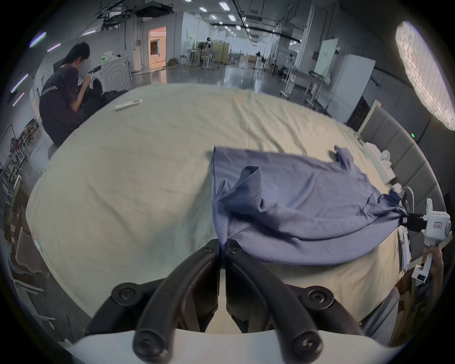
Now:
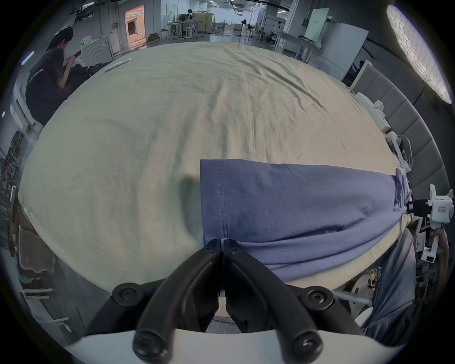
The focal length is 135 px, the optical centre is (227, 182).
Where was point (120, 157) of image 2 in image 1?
[131, 264]
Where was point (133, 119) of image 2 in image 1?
[136, 223]
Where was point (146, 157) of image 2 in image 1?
[152, 273]
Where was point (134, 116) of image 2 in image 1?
[137, 219]
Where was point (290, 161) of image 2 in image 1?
hidden
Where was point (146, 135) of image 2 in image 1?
[150, 250]
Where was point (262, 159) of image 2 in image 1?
hidden
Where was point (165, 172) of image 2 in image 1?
hidden
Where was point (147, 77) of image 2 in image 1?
[150, 150]
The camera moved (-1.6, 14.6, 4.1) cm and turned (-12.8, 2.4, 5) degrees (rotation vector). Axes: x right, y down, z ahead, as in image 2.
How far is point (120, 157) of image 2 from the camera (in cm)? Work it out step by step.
Match in image 1: (131, 264)
Lens distortion: too large to triangulate
Depth ≈ 13.9 cm
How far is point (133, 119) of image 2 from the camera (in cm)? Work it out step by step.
Match in image 1: (136, 223)
Lens distortion: too large to triangulate
Depth ≈ 16.8 cm
